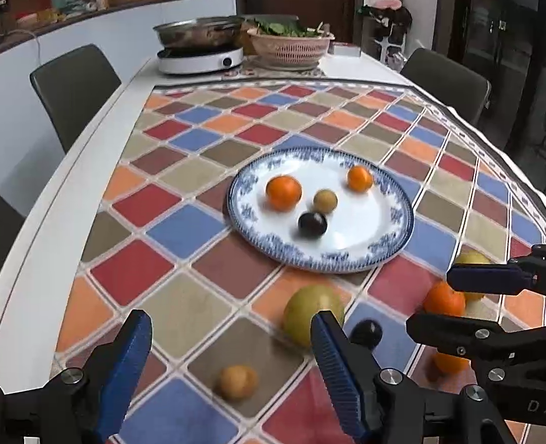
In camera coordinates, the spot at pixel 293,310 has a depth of 0.223 m.
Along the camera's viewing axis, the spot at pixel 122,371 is 0.078 m out.
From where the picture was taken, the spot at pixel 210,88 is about 0.678 m away.
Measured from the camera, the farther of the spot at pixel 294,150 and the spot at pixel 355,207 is the spot at pixel 294,150.
